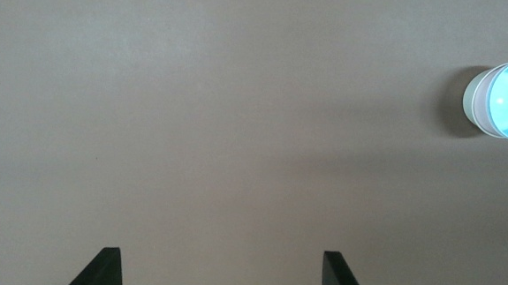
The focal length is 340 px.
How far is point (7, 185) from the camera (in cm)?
62.1
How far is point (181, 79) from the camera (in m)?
0.575
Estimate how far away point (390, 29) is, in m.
0.551
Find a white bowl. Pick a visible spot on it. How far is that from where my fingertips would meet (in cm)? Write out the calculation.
Where the fingertips would meet: pixel (222, 270), depth ≈ 16.4 cm
White bowl: pixel (473, 102), depth ≈ 52.6 cm
Ahead = object depth - fingertip depth = 52.6 - 16.4 = 36.2 cm
Right of the fingertips ≈ 36.7 cm
Down from the fingertips ≈ -12.2 cm
Distance = sqrt(ahead^2 + right^2 + down^2) = sqrt(36.2^2 + 36.7^2 + (-12.2)^2) = 53.0 cm
